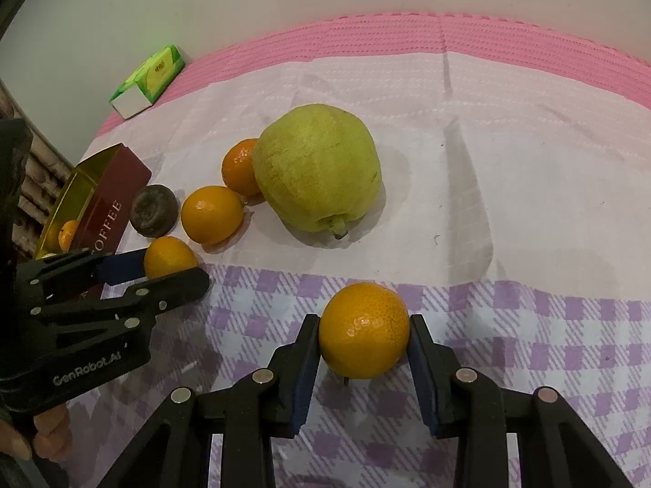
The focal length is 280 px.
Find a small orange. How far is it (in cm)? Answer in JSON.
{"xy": [365, 323], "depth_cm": 9.9}
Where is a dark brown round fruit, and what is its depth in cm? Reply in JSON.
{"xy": [155, 207], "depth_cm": 16.8}
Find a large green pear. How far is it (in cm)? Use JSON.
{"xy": [315, 160], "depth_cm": 11.4}
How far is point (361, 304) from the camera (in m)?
0.104
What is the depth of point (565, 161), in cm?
15.3
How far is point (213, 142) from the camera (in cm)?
21.8
